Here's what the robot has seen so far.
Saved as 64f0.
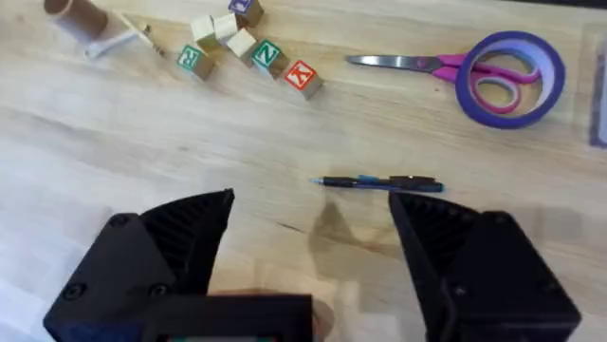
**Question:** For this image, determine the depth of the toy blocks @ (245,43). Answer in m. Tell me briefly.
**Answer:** Its depth is about 0.434 meters.

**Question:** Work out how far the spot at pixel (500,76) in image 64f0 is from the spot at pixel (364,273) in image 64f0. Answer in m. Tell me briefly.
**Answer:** The distance is about 0.257 meters.

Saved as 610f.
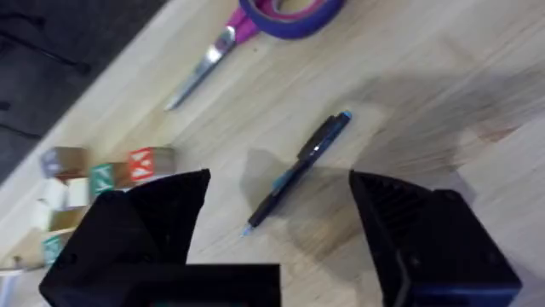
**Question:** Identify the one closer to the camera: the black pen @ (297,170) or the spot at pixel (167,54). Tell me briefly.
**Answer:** The black pen @ (297,170), by the look of it.

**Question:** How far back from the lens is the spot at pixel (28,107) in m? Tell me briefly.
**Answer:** Approximately 1.918 meters.

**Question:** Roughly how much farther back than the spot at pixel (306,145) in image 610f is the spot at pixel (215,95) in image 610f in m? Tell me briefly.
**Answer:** Depth difference is 0.047 meters.

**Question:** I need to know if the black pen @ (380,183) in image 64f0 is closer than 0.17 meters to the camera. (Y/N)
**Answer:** N

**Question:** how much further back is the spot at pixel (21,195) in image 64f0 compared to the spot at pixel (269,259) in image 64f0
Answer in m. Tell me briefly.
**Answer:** It's 0.103 meters deeper.

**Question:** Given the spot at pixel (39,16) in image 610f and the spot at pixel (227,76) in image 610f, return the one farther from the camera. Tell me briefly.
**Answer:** Probably the spot at pixel (39,16) in image 610f.

